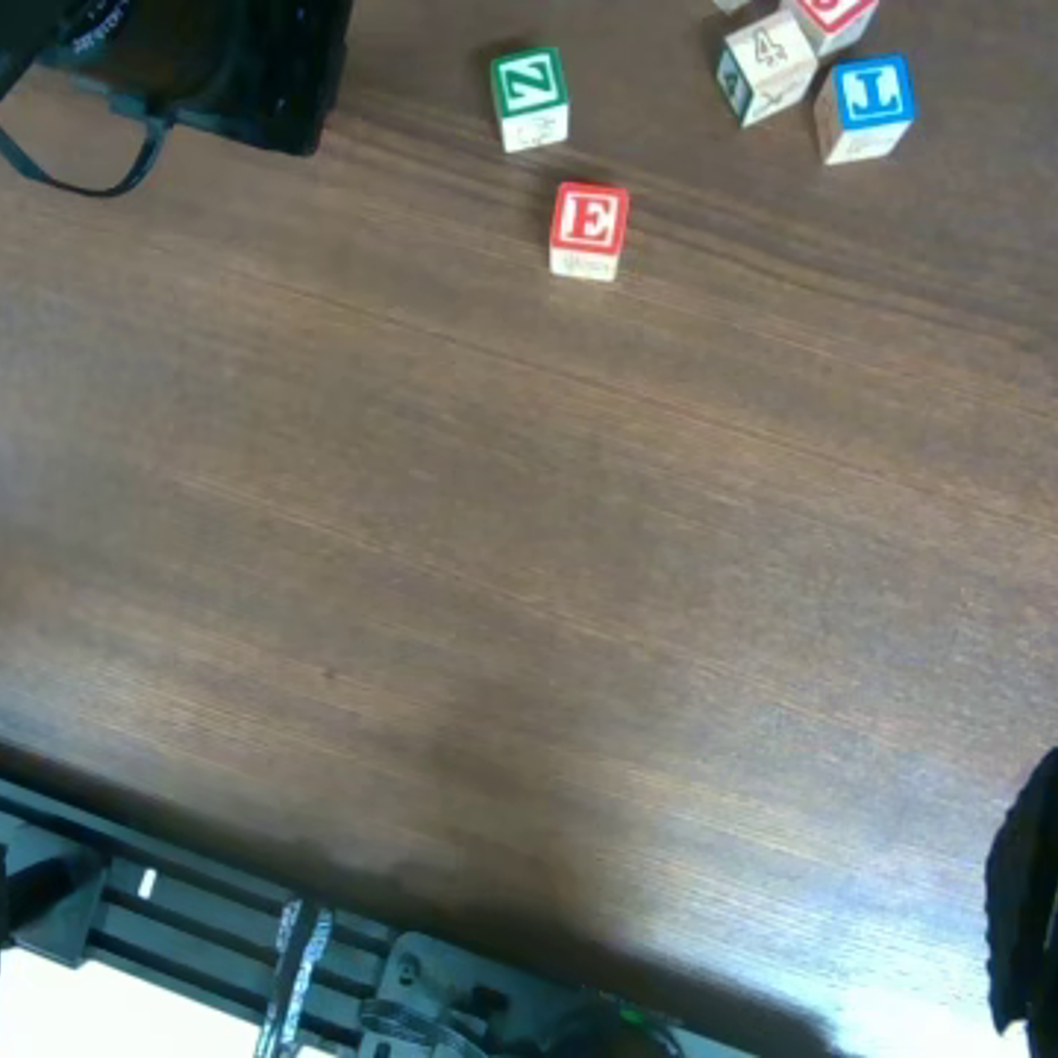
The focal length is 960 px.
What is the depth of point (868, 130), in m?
0.407
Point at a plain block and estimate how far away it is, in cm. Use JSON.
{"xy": [765, 69], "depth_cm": 41.2}
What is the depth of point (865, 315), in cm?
42.6
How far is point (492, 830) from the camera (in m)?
0.419
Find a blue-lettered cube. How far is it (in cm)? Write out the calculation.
Location: (862, 107)
Edges: (859, 59), (871, 155)
Size in the image = √((871 - 859)² + (155 - 59)²) = 97 px
Actual size ≈ 4.0 cm
Depth = focal length · actual size / size in the image = 960 · 4.0 / 97 = 39.6 cm
